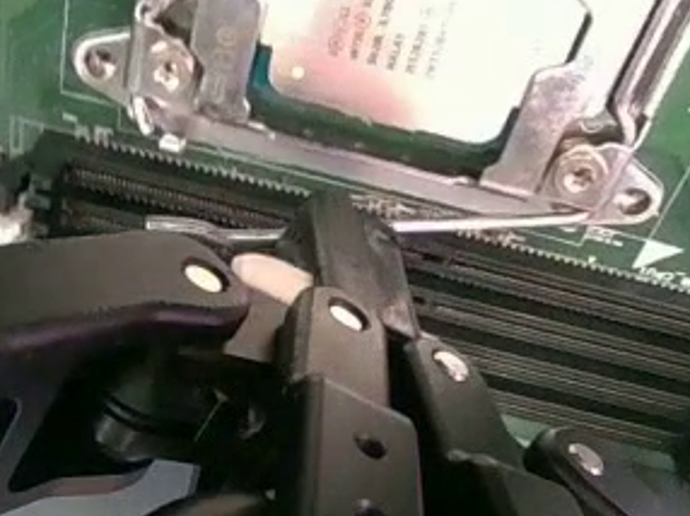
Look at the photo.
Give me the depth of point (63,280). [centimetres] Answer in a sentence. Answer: Measured from the camera, point (63,280) is 9.6 centimetres away.
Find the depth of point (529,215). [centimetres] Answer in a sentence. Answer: Along the camera's viewing axis, point (529,215) is 17.4 centimetres out.
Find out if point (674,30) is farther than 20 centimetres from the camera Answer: no
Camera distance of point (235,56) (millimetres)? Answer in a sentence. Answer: Relative to the camera, point (235,56) sits at a depth of 153 millimetres.
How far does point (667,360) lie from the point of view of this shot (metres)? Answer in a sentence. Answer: The distance from the camera to point (667,360) is 0.190 metres.
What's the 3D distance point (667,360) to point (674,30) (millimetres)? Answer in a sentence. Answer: From point (667,360) to point (674,30) it is 69 millimetres.
